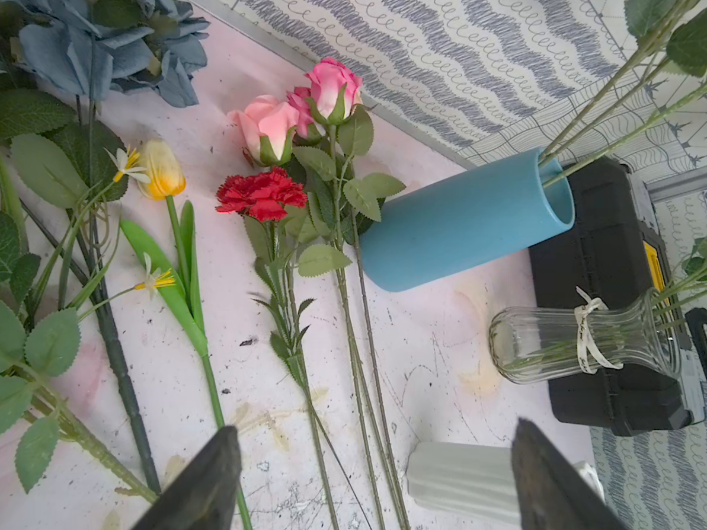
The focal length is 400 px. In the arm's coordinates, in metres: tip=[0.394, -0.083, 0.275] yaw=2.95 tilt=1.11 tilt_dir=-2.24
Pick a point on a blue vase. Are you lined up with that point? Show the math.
Blue vase: pixel (489, 211)
Spot straight below the gripper: (115, 436)
Offset right in the picture ≈ 0.207 m
Offset up in the picture ≈ 0.160 m
Picture right, in the arm's axes = (cos(yaw), sin(yaw)) = (cos(2.95), sin(2.95)) = (-0.982, 0.190)
Picture up, in the arm's axes = (-sin(yaw), cos(yaw)) = (-0.190, -0.982)
Move = offset right · picture right + offset up · picture up = 0.207 · (-0.982, 0.190) + 0.160 · (-0.190, -0.982) = (-0.234, -0.118) m
Target = tip + move = (0.394, -0.083) + (-0.234, -0.118) = (0.160, -0.201) m
Distance to move = √((-0.234)² + (-0.118)²) = 0.262 m
Lined up (within 0.02 m)? 0.262 ≥ 0.02, so no
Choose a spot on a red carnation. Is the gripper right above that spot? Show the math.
Red carnation: pixel (256, 194)
Spot straight below the gripper: (115, 436)
Offset right in the picture ≈ 0.045 m
Offset up in the picture ≈ 0.162 m
Picture right, in the arm's axes = (cos(yaw), sin(yaw)) = (cos(2.95), sin(2.95)) = (-0.982, 0.190)
Picture up, in the arm's axes = (-sin(yaw), cos(yaw)) = (-0.190, -0.982)
Move = offset right · picture right + offset up · picture up = 0.045 · (-0.982, 0.190) + 0.162 · (-0.190, -0.982) = (-0.075, -0.151) m
Target = tip + move = (0.394, -0.083) + (-0.075, -0.151) = (0.319, -0.234) m
Distance to move = √((-0.075)² + (-0.151)²) = 0.169 m
Lined up (within 0.02 m)? 0.169 ≥ 0.02, so no
